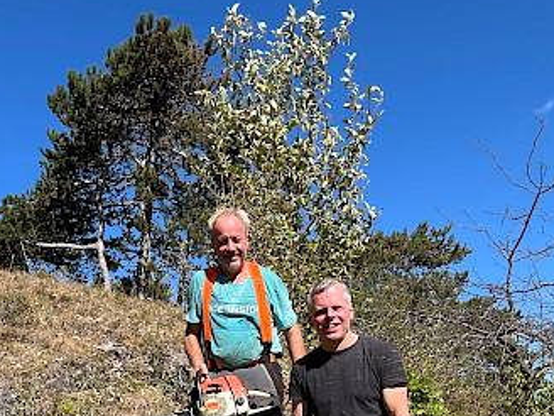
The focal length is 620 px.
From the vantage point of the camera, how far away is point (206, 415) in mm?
2911

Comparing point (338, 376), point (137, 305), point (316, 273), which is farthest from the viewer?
point (137, 305)

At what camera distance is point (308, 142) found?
5.27 m

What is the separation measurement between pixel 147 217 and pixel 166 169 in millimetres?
1681

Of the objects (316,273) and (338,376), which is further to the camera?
(316,273)

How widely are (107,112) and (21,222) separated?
434 centimetres

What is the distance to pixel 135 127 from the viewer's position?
63.1ft

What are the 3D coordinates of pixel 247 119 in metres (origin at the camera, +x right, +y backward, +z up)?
(-0.26, -5.31, 0.74)

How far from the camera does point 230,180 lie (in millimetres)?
5365

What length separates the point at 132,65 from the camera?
17.8 metres

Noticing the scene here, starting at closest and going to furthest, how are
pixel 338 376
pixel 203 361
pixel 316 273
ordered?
pixel 338 376
pixel 203 361
pixel 316 273

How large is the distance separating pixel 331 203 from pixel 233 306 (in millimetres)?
2278

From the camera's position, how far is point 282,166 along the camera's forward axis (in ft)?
17.0

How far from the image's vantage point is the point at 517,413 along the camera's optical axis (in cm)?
579

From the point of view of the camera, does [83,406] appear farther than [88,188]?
No

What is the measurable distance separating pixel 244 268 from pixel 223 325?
0.32 metres

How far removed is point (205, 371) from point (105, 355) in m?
4.18

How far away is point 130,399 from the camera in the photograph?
5.60 metres

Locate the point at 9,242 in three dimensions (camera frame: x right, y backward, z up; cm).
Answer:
(-820, -1867, -108)

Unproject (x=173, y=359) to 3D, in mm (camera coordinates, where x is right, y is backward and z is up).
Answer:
(-1155, -6709, -1678)

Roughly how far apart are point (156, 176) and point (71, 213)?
333 centimetres

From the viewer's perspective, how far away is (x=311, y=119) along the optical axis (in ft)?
17.5
